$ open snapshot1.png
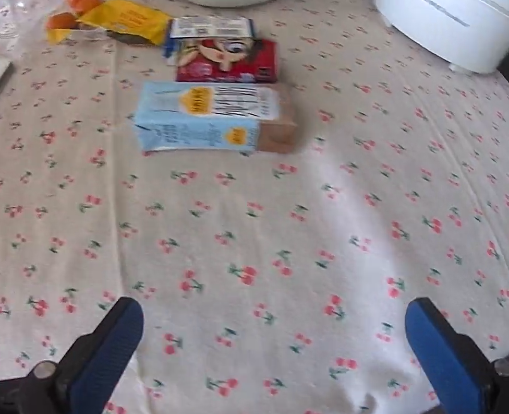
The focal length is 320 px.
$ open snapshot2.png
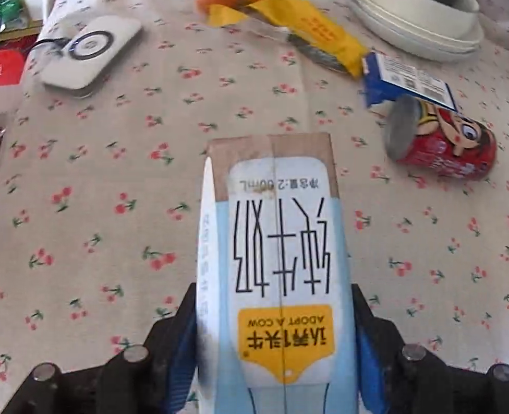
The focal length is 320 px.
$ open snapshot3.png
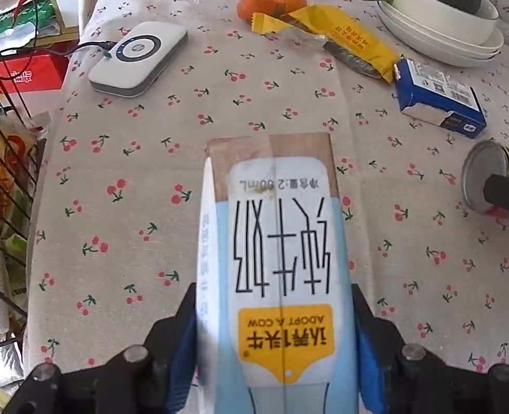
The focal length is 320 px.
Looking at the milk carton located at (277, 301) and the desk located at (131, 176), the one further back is the desk.
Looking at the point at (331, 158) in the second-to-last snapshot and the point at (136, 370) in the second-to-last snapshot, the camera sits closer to the point at (136, 370) in the second-to-last snapshot.
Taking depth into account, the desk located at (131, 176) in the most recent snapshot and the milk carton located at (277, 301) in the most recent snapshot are 6 inches apart.
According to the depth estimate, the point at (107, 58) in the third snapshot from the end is 11 inches from the camera.
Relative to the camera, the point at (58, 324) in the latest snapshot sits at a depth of 6 inches.
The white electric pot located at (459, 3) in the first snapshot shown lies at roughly 10 inches from the camera.
